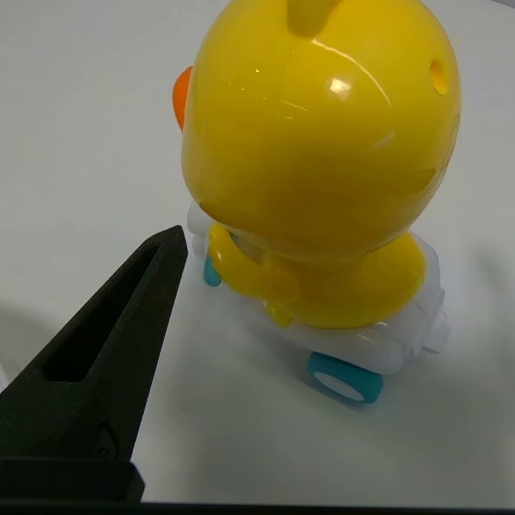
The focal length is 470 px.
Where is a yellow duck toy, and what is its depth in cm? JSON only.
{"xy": [317, 95], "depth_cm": 7.6}
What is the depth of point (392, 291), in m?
0.127
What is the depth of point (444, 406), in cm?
16.3
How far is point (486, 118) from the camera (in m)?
0.232
